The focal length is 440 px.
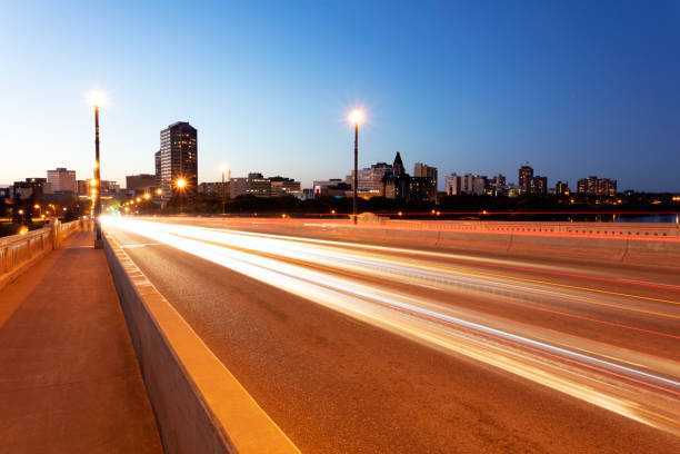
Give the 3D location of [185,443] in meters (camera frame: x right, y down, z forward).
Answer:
(-0.99, 1.38, 2.80)

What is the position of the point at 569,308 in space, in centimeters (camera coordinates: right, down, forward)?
(429, 153, 820)

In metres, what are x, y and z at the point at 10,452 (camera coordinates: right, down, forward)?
(-2.85, 1.94, 3.79)

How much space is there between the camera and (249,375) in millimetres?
5152

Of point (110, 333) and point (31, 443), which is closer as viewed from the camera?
point (31, 443)

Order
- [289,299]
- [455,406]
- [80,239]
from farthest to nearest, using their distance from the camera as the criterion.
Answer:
[80,239], [289,299], [455,406]

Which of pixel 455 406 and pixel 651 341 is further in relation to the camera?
pixel 651 341

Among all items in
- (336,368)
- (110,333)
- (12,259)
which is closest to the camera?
(336,368)

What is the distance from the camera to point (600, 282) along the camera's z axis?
11.3 metres

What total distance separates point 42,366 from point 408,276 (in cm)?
867

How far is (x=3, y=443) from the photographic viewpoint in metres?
3.92

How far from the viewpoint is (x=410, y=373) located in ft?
16.8

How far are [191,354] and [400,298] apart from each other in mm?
6323

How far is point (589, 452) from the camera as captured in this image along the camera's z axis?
11.3 ft

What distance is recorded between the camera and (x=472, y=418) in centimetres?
401

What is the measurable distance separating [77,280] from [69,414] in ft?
31.7

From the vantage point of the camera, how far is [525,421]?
3.94 m

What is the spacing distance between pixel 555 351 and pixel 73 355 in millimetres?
6667

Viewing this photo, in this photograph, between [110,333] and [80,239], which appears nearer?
[110,333]

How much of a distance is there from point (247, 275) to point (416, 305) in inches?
247

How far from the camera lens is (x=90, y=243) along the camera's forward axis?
2788cm

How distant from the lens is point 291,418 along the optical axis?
160 inches

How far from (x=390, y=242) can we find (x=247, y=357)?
20587 millimetres
